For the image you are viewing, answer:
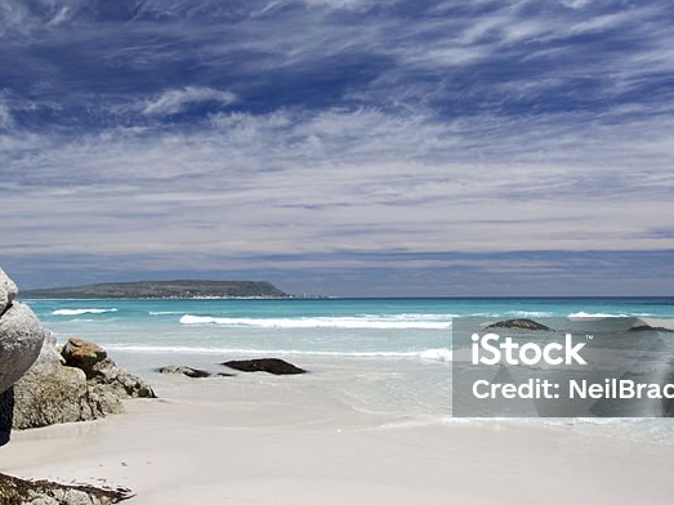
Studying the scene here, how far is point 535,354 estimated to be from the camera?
18.6m

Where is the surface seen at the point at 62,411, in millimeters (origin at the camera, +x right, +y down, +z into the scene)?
(-3559, 2049, 9204)

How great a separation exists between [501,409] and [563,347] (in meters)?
10.1

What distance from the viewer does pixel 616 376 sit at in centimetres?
1264

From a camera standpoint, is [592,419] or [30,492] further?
[592,419]

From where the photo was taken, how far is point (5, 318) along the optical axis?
662 centimetres

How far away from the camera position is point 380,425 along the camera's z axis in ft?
32.5

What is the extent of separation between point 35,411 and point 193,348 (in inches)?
642

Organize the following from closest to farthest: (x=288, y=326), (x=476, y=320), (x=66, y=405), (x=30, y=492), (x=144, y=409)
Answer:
(x=30, y=492) < (x=66, y=405) < (x=144, y=409) < (x=476, y=320) < (x=288, y=326)

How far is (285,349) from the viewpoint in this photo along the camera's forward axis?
24.8 metres

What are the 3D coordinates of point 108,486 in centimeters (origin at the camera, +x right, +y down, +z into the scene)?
(-192, 196, 601)

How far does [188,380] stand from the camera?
15.5 meters

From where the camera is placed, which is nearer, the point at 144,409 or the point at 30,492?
the point at 30,492

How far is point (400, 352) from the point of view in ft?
75.4

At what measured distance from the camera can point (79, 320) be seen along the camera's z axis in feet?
152

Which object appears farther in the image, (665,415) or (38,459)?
(665,415)

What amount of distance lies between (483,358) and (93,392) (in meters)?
11.9

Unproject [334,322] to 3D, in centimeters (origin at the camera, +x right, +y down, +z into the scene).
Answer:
(-17, 409, 4208)

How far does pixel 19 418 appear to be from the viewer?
8.74 m

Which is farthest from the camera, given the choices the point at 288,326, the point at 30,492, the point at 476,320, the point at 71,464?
the point at 288,326

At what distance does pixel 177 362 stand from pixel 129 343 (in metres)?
8.15

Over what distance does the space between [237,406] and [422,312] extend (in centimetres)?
5215

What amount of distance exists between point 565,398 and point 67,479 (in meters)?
8.47
